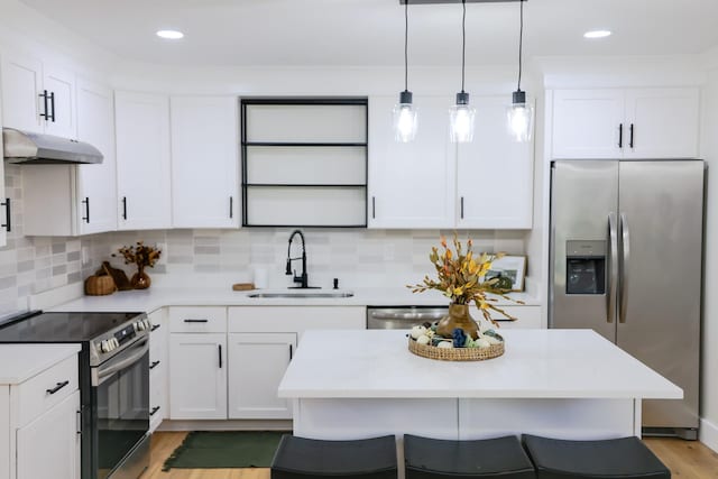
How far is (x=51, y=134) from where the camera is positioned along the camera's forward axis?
3.19m

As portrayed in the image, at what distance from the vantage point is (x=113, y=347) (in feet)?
9.66

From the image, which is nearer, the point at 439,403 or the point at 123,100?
the point at 439,403

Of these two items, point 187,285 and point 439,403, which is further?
point 187,285

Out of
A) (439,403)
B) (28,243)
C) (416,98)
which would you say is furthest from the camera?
(416,98)

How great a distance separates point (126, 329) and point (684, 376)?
3.35 meters

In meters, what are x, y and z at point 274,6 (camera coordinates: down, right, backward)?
(-1.07, -0.39, -2.88)

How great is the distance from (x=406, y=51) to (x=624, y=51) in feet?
4.44

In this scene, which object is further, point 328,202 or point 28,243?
point 328,202

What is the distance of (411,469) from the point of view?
6.57 ft

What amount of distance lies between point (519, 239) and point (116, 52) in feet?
9.80

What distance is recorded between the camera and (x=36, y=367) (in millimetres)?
2389

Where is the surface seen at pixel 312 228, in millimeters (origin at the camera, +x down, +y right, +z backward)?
(-82, -339, -4551)

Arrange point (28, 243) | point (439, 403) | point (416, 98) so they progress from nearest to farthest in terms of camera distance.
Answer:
point (439, 403)
point (28, 243)
point (416, 98)

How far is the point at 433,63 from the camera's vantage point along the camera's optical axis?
13.3 feet

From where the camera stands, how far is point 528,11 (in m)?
2.93

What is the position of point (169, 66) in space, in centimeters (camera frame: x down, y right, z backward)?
(-115, -126, -417)

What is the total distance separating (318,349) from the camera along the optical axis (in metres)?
2.71

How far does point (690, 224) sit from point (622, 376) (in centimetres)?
200

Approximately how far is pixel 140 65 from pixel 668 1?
3.09 m

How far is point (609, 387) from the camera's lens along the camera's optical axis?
2.18 meters

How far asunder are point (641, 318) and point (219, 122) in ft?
9.94

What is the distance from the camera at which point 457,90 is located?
165 inches
